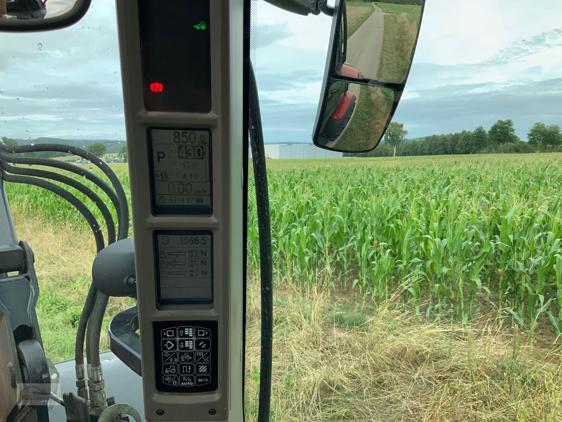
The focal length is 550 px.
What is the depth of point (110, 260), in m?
0.65
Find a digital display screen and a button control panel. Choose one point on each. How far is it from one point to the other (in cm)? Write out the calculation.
Digital display screen: at (181, 170), depth ≈ 58.6 cm
Button control panel: at (186, 355), depth ≈ 62.4 cm
Gap across the image ≈ 20.7 cm
Depth gap = 62.4 - 58.6 = 3.8 cm
Straight-line distance = √(gap across the image² + depth gap²) = √(20.7² + 3.8²) = 21.0 cm
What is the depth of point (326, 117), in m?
0.63
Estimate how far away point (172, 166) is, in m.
0.59
